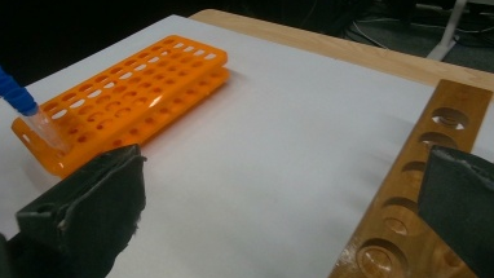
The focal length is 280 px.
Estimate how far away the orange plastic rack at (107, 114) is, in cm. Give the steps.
True span ≈ 24.1 cm
Opposite edges: (34, 155), (223, 52)
Apparent span = √((223 − 34)² + (155 − 52)²) = 215 px
Distance from the camera = focal length × true span / apparent span = 280 × 24.1 / 215 = 31.4 cm
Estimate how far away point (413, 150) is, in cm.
17.3
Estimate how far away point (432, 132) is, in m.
0.181
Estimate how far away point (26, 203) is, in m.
0.293
